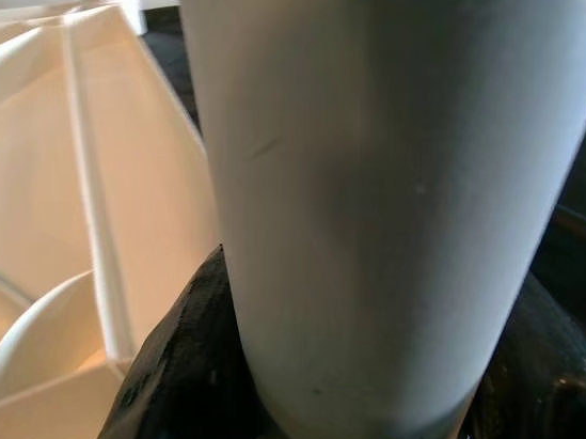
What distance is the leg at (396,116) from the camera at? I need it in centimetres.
4.3 centimetres

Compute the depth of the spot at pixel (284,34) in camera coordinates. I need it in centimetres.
4.2 centimetres

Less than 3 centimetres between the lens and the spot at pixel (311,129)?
Nope

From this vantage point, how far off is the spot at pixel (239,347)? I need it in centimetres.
6.3 centimetres

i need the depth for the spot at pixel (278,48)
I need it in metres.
0.043 metres

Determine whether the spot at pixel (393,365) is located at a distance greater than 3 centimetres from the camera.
Yep

